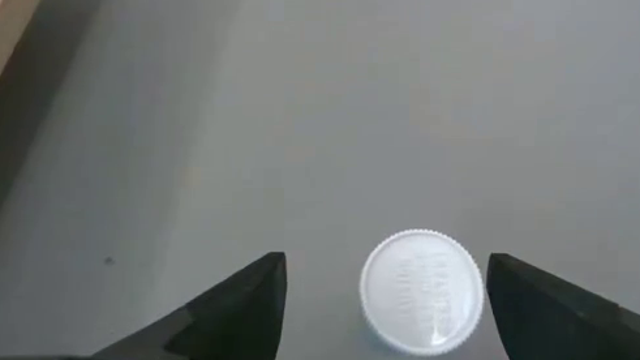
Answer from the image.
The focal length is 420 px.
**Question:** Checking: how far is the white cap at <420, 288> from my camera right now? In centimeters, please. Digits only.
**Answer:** 9.1

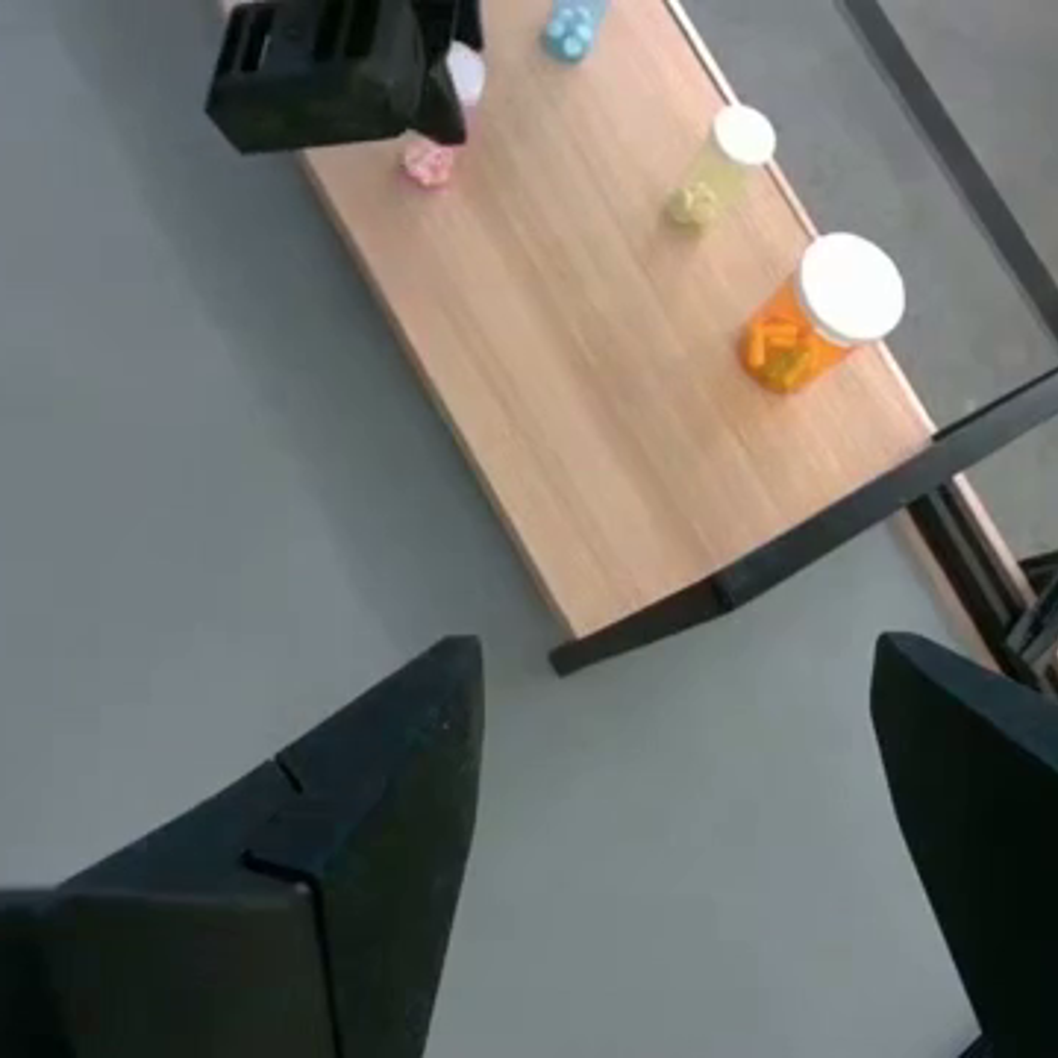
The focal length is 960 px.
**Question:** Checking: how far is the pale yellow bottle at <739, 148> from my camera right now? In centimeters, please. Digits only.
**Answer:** 37.5

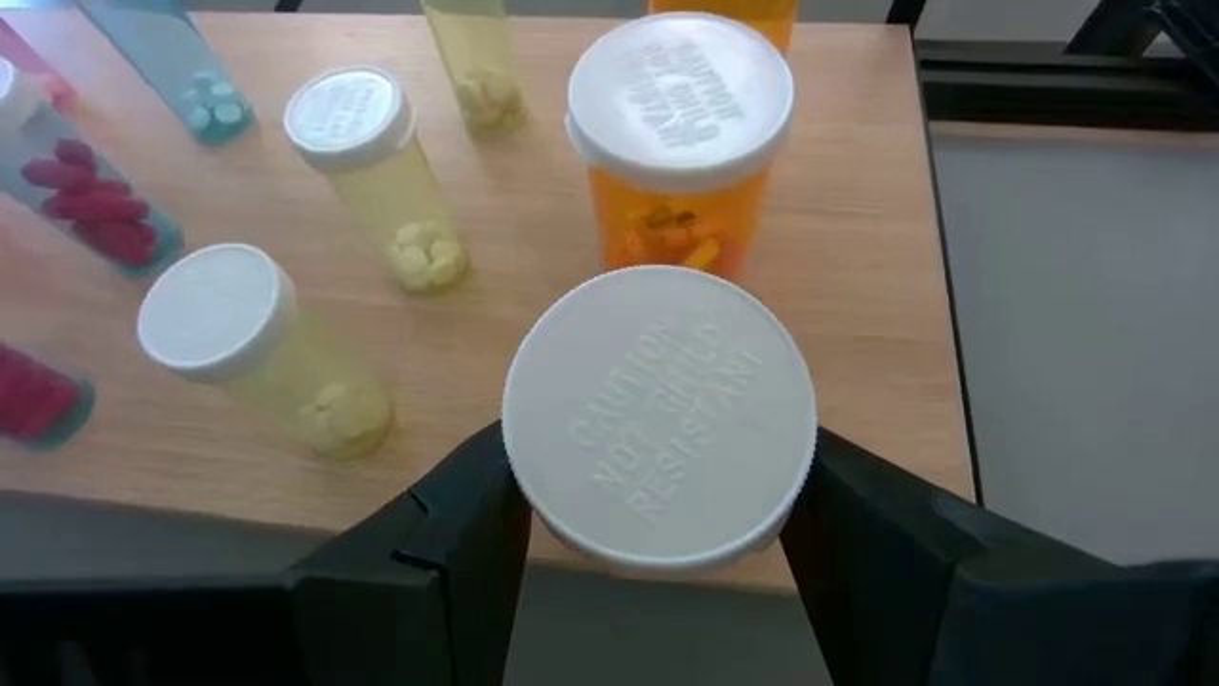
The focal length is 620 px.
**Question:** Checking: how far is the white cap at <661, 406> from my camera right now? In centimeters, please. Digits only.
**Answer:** 8.8

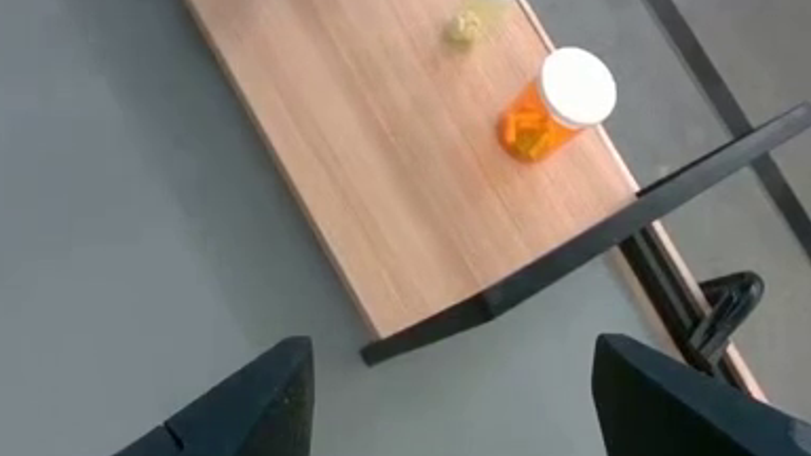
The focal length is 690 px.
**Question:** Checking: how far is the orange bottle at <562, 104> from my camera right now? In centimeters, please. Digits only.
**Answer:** 36.1

